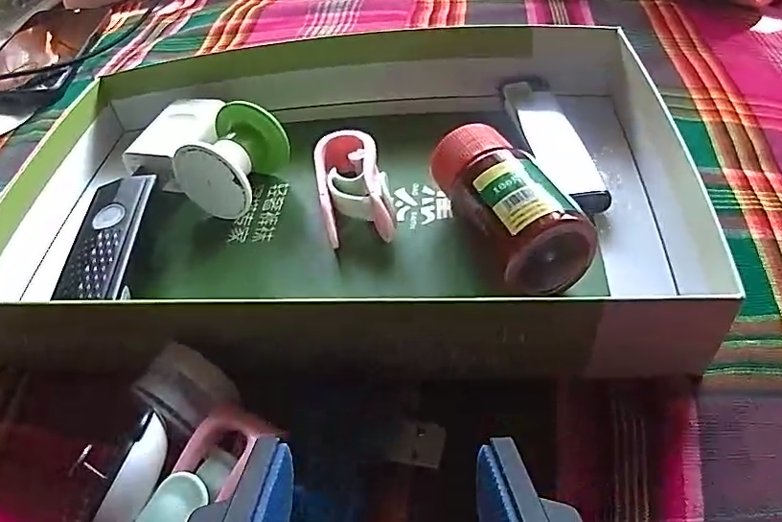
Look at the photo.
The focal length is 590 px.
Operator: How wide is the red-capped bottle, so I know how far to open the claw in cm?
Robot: 2.5
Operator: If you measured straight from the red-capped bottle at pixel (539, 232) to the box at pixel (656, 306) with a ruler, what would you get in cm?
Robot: 3.8
